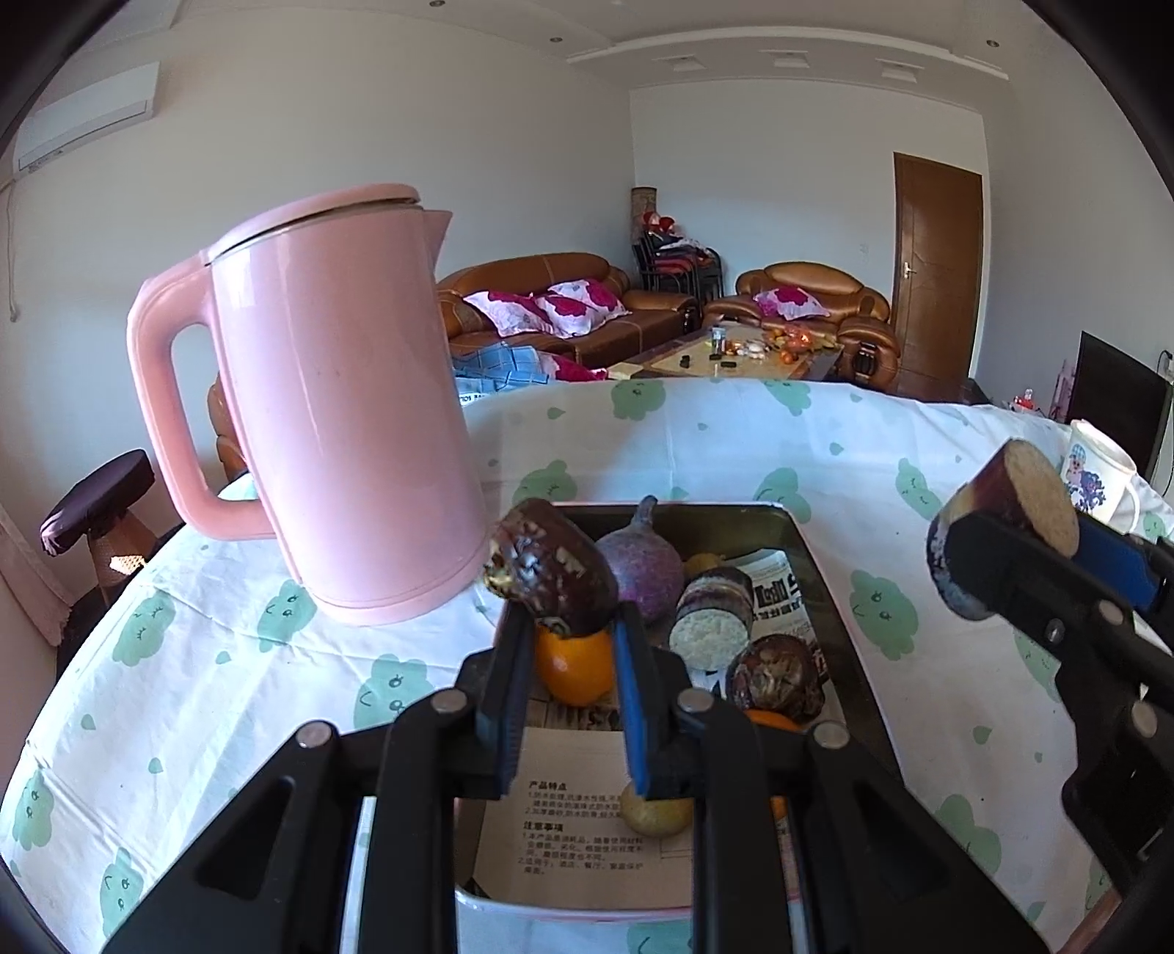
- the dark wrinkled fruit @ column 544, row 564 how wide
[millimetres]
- 22 millimetres.
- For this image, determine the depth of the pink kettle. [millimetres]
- 157 millimetres.
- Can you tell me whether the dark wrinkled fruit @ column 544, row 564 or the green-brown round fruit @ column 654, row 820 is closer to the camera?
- The dark wrinkled fruit.
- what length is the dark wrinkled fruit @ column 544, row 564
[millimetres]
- 35 millimetres.
